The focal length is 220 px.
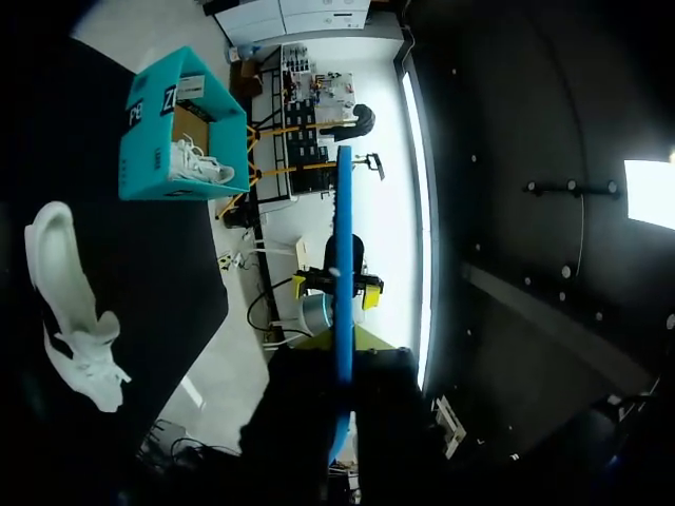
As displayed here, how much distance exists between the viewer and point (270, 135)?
9.253 ft

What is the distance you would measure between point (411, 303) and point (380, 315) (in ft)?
1.897

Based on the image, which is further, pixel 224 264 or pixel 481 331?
pixel 481 331

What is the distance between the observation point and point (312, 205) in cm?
311.2

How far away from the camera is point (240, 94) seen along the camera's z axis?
242.8 cm

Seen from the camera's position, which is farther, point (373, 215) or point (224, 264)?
point (373, 215)

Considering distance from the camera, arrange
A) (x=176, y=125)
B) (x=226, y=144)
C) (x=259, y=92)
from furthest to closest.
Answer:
(x=259, y=92)
(x=226, y=144)
(x=176, y=125)

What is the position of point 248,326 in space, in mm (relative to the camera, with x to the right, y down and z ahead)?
(-1196, 1000, 2433)

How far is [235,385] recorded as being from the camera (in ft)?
5.709

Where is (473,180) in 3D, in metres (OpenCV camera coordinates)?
(1.967, -0.998, 2.909)

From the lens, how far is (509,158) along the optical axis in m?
2.055

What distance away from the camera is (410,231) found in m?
3.329

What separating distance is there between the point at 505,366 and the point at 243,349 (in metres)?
3.520

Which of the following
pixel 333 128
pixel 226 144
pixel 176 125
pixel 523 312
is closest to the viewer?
pixel 176 125

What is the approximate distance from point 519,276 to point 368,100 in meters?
3.265

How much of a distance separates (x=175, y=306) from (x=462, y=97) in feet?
13.355

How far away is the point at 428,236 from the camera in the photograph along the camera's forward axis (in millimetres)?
3028

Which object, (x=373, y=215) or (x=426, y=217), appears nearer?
(x=426, y=217)

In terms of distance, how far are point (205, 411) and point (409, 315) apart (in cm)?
333.1

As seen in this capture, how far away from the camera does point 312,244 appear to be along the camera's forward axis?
3.227 m

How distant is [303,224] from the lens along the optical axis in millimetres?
3156

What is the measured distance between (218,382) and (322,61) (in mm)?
4484

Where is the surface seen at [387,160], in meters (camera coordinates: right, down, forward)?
(0.634, -1.269, 3.111)
